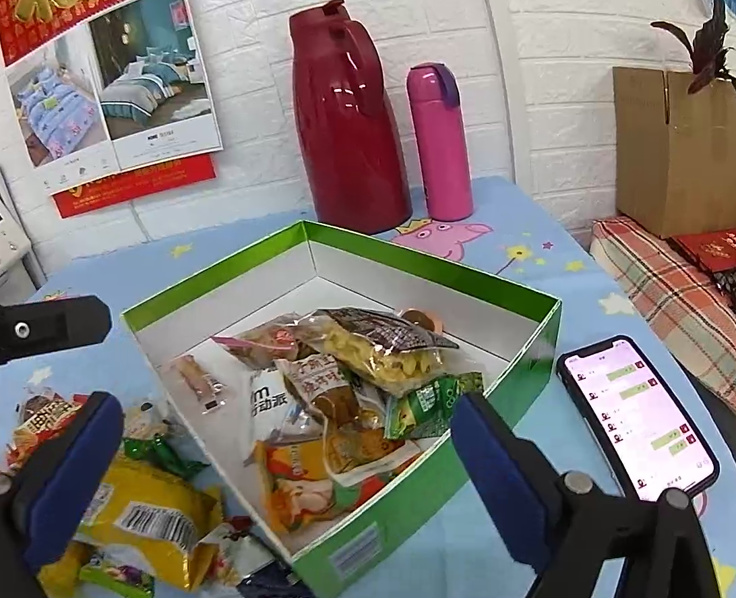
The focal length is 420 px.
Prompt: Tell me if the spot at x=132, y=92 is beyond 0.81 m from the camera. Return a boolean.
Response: False

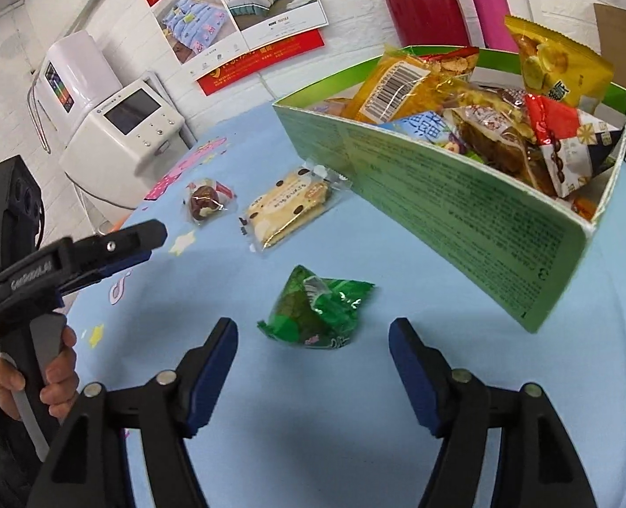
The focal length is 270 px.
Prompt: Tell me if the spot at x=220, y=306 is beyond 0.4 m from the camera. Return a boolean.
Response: False

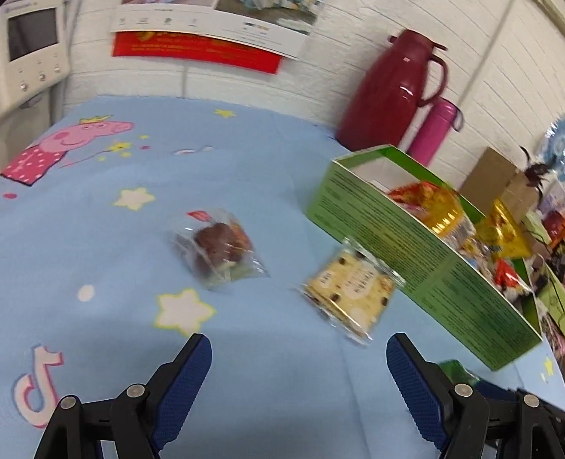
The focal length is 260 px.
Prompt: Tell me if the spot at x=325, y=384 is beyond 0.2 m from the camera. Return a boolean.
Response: False

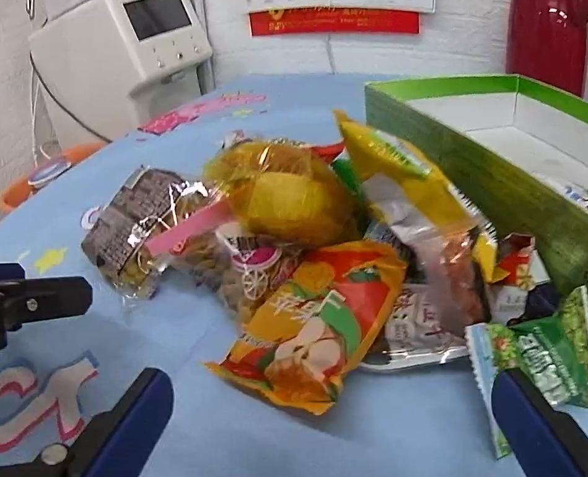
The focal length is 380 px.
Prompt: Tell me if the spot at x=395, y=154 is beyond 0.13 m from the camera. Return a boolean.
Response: True

